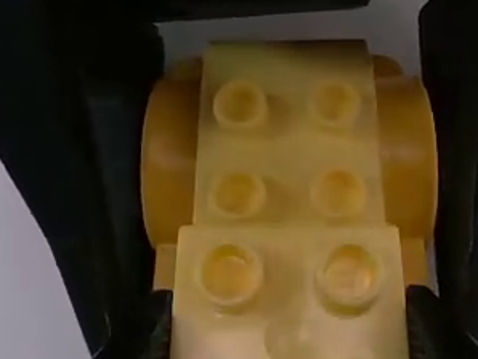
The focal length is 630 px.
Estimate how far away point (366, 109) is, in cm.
10.4
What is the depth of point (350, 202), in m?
0.097
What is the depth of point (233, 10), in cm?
13.5
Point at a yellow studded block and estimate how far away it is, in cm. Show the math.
Pixel: (289, 354)
Endpoints: (172, 346), (406, 346)
Span in the image = 406 - 172 = 234 px
Physical span ≈ 3.1 cm
Depth = focal length × physical span / span in the image = 630 × 3.1 / 234 = 8.3 cm
